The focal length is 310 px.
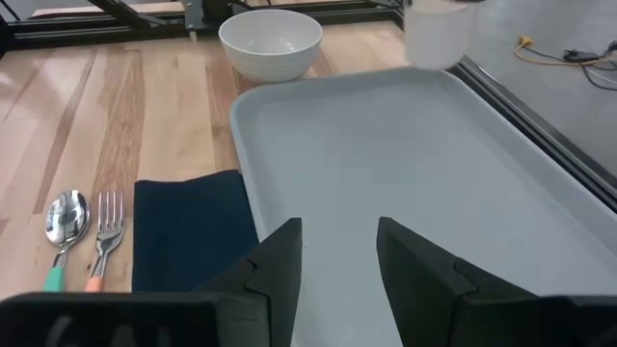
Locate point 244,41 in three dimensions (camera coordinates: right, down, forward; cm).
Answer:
(-10.7, -21.4, 50.4)

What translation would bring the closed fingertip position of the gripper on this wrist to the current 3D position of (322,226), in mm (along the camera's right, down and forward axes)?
(1, 34, 214)

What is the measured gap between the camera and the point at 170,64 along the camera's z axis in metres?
0.53

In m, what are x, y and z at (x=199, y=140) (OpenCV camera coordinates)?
(-0.144, -0.045, 0.406)

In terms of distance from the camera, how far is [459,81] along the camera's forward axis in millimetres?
481

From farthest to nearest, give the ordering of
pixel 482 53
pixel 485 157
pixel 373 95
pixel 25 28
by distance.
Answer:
pixel 482 53
pixel 25 28
pixel 373 95
pixel 485 157

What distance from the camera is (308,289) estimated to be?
276 millimetres

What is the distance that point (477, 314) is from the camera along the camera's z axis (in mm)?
53

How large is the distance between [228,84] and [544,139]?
45.5 centimetres

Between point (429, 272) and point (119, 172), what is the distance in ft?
1.26

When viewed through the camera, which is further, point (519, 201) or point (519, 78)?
point (519, 78)

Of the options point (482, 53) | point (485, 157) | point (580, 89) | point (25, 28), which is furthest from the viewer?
point (482, 53)

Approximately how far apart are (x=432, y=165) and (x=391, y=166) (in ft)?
0.17

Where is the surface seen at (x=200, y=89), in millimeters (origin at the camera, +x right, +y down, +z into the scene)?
(-170, -132, 482)

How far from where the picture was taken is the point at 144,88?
47.9cm

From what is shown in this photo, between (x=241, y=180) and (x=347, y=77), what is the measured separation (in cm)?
24.4

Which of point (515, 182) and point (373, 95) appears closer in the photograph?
point (515, 182)

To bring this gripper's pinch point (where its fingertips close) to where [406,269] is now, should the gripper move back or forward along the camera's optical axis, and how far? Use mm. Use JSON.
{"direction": "back", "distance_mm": 28}

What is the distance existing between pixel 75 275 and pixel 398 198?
12.72 inches

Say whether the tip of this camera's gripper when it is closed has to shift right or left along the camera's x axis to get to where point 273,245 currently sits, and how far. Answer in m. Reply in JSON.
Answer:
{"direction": "left", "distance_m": 0.020}

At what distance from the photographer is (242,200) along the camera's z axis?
12.98 inches

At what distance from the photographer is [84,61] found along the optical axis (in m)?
0.52

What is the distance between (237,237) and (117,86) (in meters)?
0.35

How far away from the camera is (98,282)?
270 mm

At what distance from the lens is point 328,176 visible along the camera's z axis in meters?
0.37

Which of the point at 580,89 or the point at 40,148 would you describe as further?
the point at 580,89

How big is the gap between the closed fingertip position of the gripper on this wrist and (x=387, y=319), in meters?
0.19
